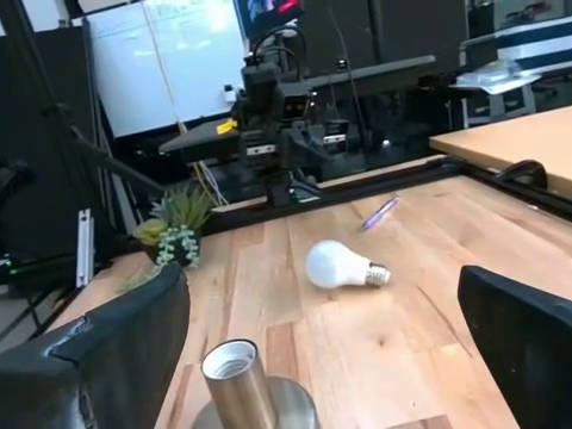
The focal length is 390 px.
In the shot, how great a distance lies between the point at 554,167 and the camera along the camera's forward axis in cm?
65.1

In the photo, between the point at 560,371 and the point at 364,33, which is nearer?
the point at 560,371

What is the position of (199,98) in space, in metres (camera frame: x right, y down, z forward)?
(-0.590, -0.795, 2.655)

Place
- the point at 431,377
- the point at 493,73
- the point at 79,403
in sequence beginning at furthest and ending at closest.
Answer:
the point at 493,73
the point at 431,377
the point at 79,403

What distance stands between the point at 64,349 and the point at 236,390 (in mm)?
194

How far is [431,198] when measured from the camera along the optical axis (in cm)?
69.2

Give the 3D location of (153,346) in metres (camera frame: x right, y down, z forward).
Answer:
(-0.029, 0.029, 0.084)

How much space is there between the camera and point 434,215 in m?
0.620

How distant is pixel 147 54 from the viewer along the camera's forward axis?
2569 millimetres

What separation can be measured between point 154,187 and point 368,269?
47.9cm

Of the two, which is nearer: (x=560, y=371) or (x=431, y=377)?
(x=560, y=371)

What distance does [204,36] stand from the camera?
2523 mm

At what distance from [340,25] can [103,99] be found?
1892mm

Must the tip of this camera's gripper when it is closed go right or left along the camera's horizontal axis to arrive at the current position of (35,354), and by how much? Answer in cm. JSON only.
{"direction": "left", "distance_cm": 5.1}

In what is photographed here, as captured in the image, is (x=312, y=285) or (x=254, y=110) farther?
(x=254, y=110)

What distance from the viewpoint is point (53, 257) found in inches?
32.18

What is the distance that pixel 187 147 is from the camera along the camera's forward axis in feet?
3.623

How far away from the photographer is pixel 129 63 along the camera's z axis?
259.5cm

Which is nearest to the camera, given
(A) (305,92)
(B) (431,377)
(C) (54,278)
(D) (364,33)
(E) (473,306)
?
(E) (473,306)

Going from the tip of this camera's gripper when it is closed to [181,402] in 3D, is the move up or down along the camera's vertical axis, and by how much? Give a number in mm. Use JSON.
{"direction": "down", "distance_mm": 152}

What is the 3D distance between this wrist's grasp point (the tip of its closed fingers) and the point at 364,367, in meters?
0.265

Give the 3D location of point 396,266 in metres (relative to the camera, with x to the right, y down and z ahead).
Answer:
(0.141, 0.066, 0.494)

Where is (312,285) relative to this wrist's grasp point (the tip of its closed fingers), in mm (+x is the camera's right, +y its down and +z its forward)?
(23, 72, 389)

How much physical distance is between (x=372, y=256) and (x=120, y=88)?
2.643 m

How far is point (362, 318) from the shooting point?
0.407 metres

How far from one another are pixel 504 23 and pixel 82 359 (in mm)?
2671

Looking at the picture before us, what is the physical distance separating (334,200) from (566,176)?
1.279 ft
